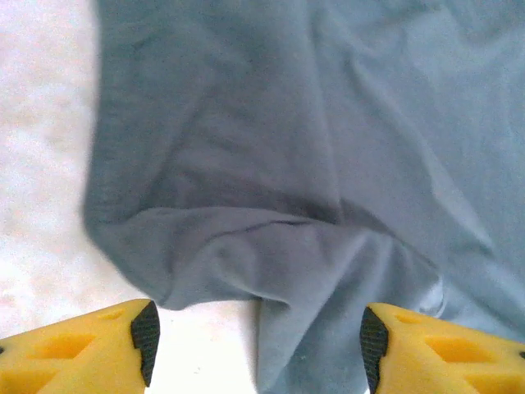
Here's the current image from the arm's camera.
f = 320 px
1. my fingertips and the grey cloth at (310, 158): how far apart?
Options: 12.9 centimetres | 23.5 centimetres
12.9 centimetres
